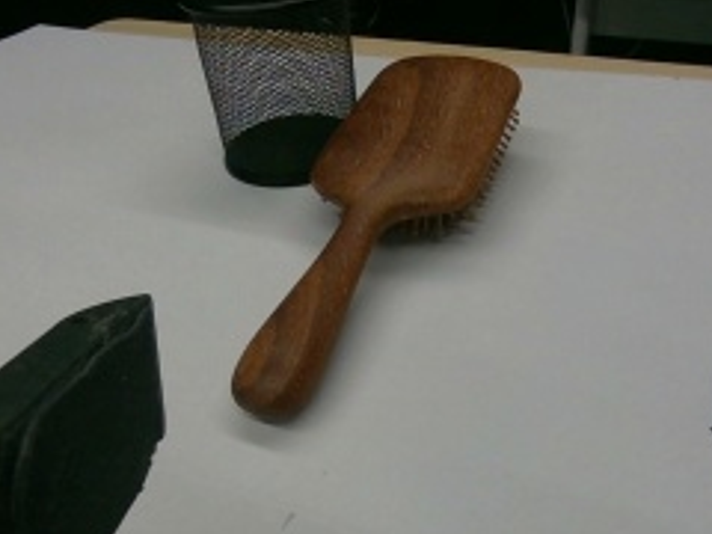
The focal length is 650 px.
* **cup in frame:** True.
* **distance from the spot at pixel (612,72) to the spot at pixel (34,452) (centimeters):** 47.6
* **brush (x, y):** (393,179)
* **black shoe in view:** False.
